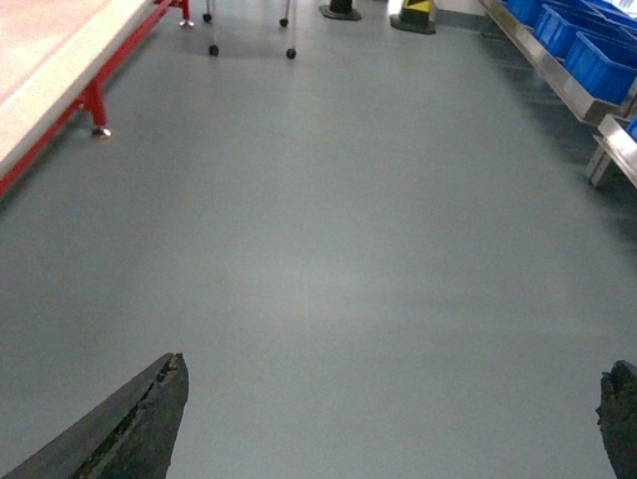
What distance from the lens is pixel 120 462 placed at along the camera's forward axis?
76mm

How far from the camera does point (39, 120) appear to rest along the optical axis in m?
0.250

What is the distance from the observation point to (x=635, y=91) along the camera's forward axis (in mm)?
2000

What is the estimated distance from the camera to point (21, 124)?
0.242 meters

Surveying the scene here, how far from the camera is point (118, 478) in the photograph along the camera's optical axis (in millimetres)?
76

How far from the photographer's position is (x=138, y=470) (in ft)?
0.267

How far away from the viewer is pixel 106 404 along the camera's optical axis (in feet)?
0.269

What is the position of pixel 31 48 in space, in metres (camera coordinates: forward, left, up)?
(0.297, 0.163, 0.109)

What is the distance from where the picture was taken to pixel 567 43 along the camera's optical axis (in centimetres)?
242.6

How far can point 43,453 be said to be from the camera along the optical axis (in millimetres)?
73
